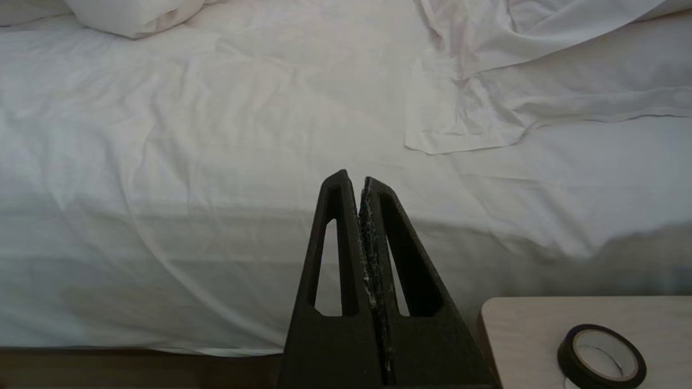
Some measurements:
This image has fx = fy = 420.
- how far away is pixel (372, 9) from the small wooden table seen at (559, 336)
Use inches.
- 23.3 in
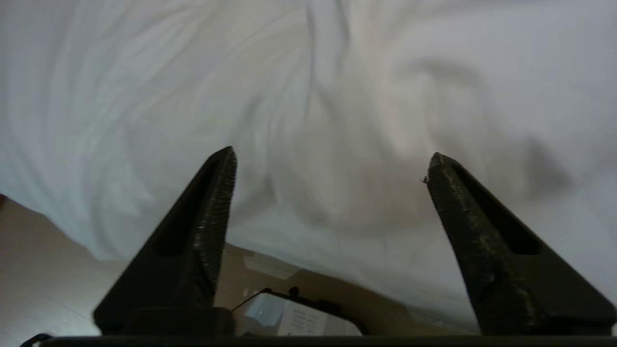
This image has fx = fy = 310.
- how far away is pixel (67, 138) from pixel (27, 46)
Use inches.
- 11.7 in
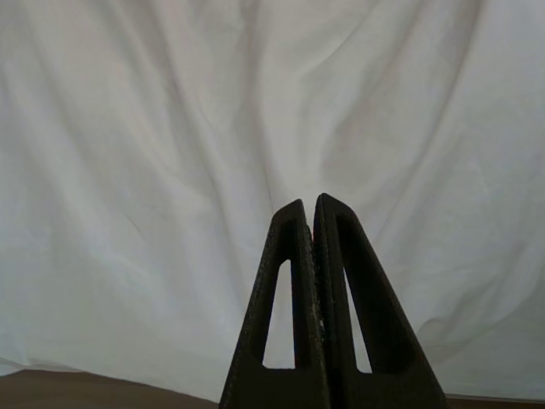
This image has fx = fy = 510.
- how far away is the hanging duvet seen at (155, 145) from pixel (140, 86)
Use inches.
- 2.2 in
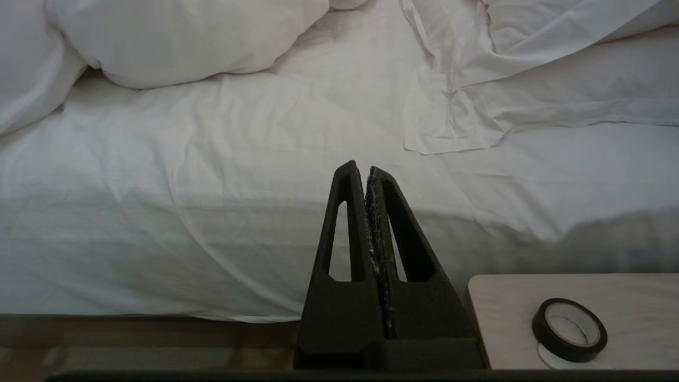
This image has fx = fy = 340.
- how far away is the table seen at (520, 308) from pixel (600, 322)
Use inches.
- 2.6 in
